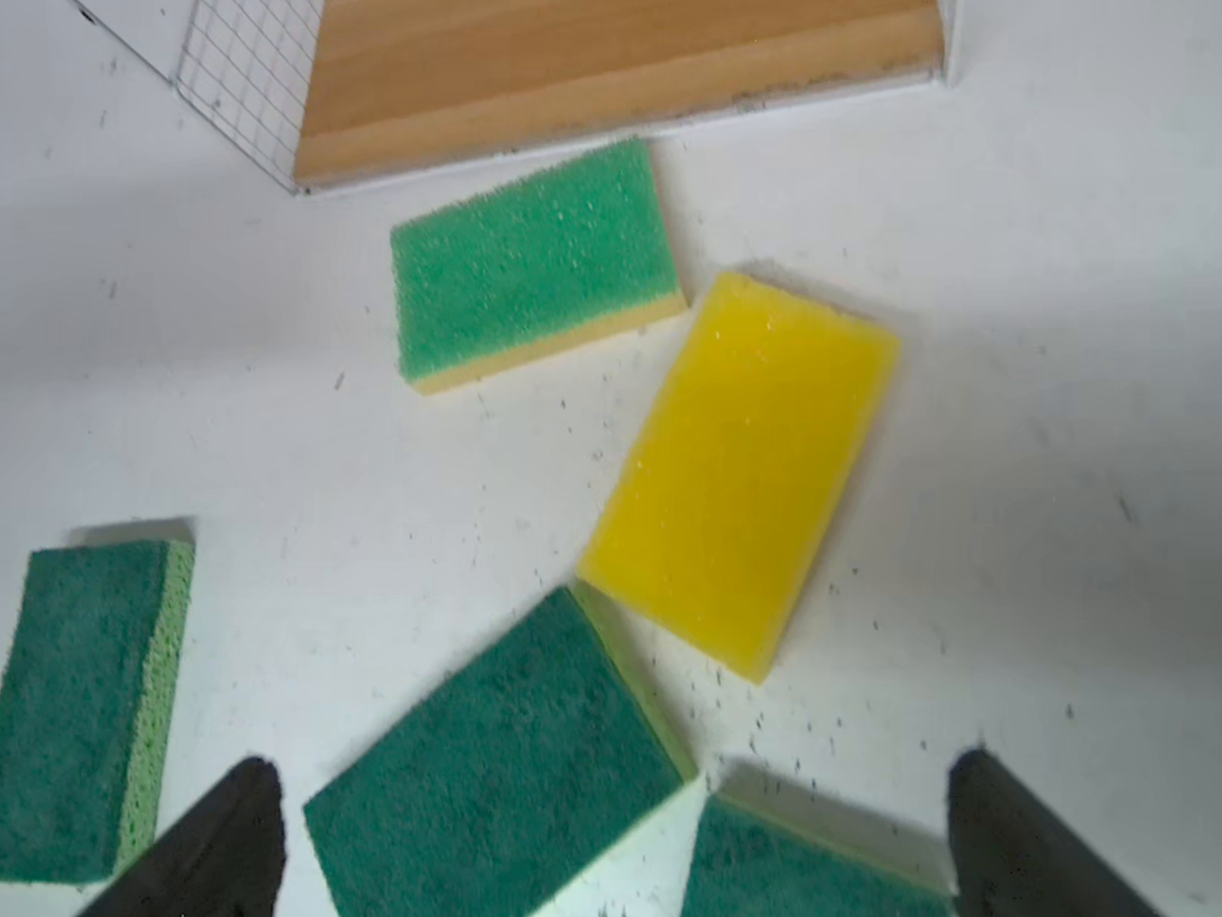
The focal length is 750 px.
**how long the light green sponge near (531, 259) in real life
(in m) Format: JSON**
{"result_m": 0.116}

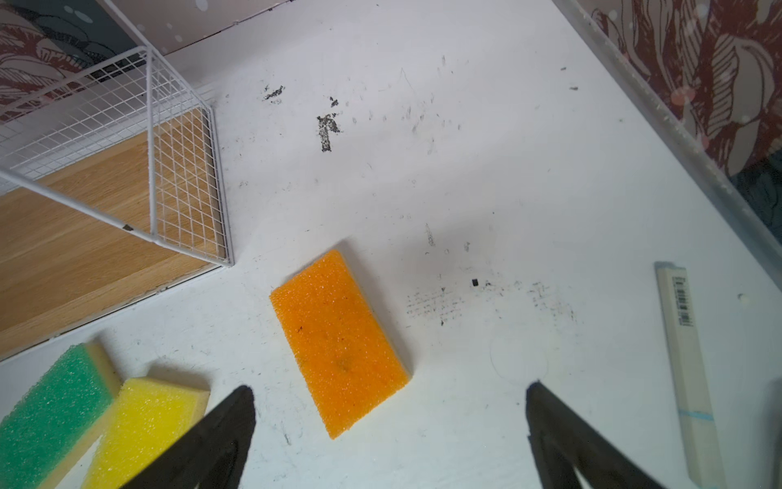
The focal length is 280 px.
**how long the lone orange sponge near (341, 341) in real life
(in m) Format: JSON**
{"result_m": 0.115}

